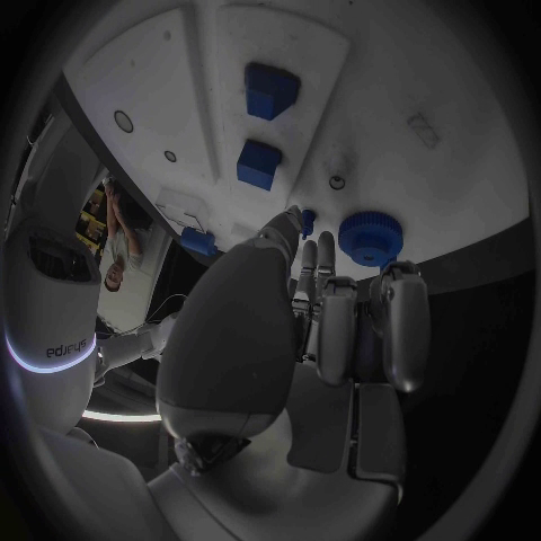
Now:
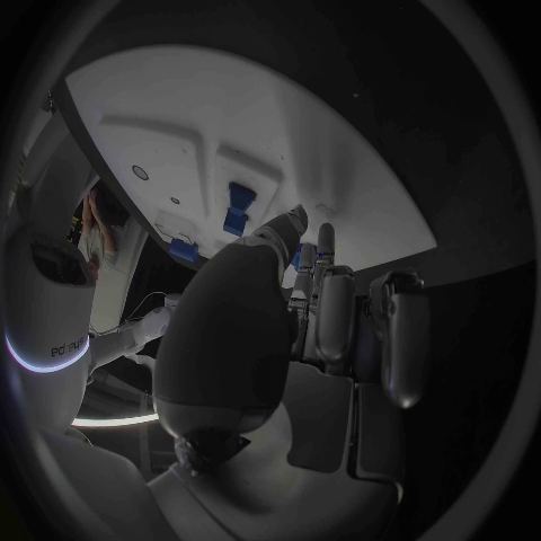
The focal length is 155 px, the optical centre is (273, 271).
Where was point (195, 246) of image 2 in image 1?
[210, 236]
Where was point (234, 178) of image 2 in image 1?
[256, 56]
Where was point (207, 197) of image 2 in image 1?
[214, 138]
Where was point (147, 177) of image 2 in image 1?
[131, 126]
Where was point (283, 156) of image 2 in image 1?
[352, 4]
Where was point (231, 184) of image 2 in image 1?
[250, 71]
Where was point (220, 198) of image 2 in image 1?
[231, 122]
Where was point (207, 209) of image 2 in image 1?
[217, 163]
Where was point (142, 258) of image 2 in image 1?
[167, 261]
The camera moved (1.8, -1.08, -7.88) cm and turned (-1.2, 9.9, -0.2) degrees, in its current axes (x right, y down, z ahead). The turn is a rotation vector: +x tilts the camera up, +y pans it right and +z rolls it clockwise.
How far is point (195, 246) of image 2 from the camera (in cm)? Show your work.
Match in image 1: (210, 236)
Lens distortion: too large to triangulate
Depth: about 31.6 cm
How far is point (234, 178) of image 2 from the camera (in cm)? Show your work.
Match in image 1: (256, 56)
Lens distortion: too large to triangulate
Depth: about 11.4 cm
